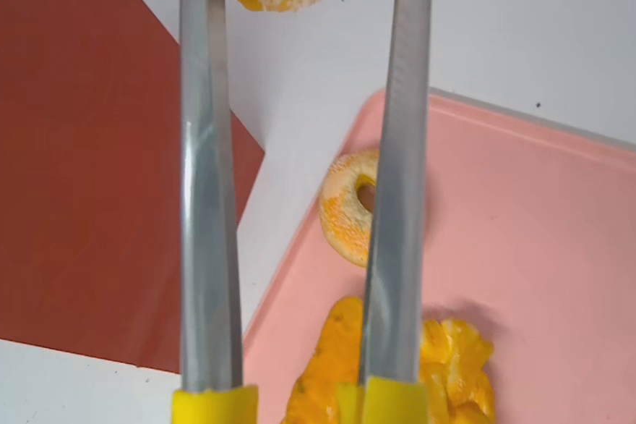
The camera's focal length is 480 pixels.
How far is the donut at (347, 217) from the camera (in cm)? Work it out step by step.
True size ≈ 8.2 cm
Opposite edges: (341, 255), (352, 153)
Size in the image = √((352 − 341)² + (255 − 153)²) = 103 px
Distance from the camera = focal length × true size ÷ size in the image = 480 × 8.2 ÷ 103 = 38.2 cm
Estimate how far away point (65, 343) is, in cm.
28.9
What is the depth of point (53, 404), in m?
0.443
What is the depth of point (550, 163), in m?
0.383
